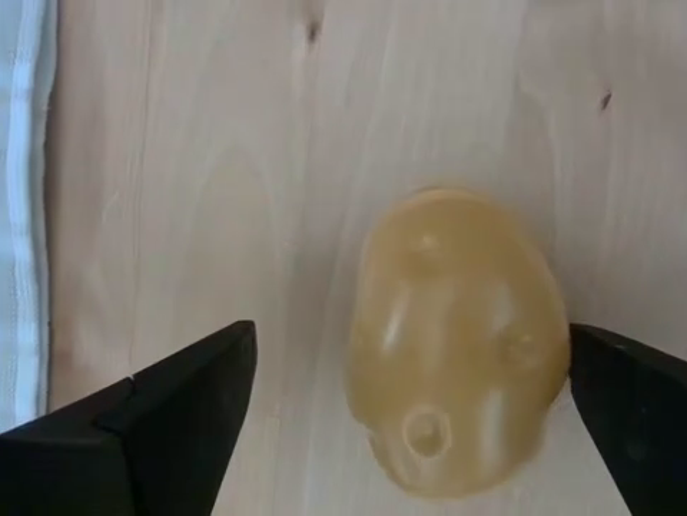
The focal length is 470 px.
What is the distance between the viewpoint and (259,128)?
113 mm

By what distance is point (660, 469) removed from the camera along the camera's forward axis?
6.8 centimetres

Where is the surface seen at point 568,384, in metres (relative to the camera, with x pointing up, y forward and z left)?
(-0.027, 0.096, -0.048)

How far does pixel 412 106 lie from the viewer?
0.342ft

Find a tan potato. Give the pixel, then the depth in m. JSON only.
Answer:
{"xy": [458, 340], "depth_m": 0.087}

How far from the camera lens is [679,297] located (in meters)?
0.095

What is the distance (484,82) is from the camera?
10.0 centimetres

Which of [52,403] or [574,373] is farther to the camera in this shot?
[52,403]

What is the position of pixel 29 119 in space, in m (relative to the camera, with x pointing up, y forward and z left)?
(0.036, 0.122, 0.081)

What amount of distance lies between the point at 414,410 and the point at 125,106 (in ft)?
0.335

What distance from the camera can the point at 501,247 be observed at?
9.0cm

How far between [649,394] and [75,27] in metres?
0.150

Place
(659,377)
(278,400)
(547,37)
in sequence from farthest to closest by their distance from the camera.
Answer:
(278,400) → (547,37) → (659,377)

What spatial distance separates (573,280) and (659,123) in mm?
36

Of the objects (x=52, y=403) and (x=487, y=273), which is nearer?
(x=487, y=273)

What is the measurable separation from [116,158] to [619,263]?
0.123 meters

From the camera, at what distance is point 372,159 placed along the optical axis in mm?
107

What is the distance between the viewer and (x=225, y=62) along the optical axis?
0.371 feet
